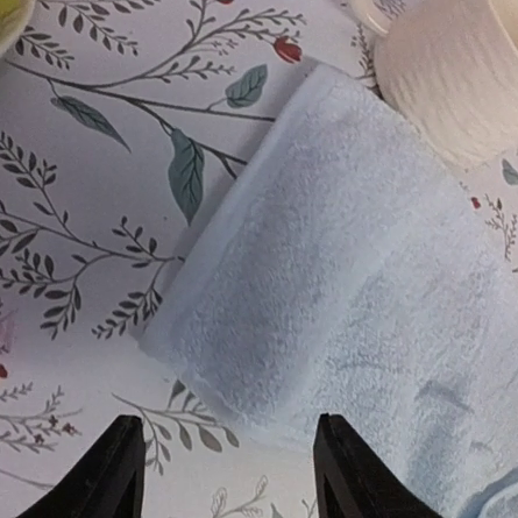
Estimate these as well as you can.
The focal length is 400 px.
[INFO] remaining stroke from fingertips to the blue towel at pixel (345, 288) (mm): 78
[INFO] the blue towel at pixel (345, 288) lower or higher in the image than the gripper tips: higher
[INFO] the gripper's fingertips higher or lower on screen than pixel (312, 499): higher
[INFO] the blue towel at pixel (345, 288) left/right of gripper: right
